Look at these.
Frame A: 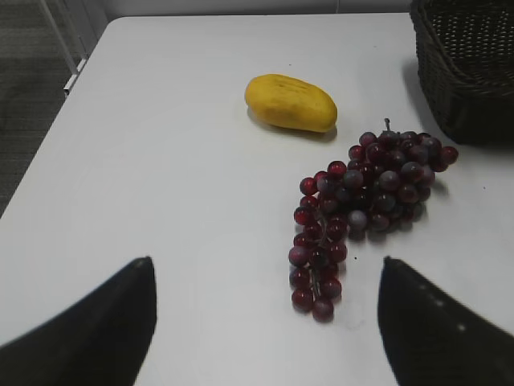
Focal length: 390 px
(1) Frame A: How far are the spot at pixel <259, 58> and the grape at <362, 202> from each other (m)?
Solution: Approximately 0.292 meters.
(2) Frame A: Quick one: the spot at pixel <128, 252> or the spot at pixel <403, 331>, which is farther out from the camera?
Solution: Farther: the spot at pixel <128, 252>
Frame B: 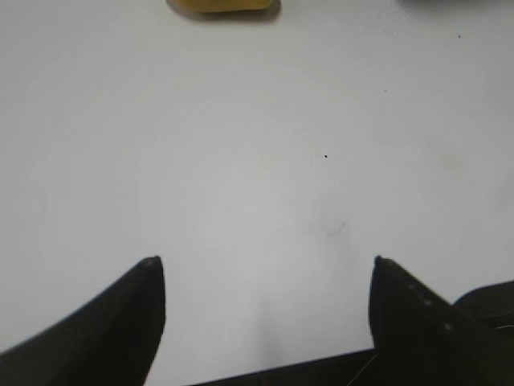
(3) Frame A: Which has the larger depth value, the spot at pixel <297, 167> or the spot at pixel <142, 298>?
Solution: It would be the spot at pixel <297, 167>.
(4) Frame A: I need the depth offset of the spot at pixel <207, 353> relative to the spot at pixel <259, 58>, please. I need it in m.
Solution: My estimate is -0.255 meters.
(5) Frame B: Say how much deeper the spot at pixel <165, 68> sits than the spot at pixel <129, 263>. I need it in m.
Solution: Approximately 0.055 meters.
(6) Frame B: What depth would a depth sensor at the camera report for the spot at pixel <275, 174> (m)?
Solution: About 0.316 meters.
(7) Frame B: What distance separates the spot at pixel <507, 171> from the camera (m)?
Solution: I'd say 0.307 meters.
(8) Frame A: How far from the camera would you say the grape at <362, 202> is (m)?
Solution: Estimated at 0.377 meters.
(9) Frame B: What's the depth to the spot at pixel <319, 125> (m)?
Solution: Around 0.328 meters.
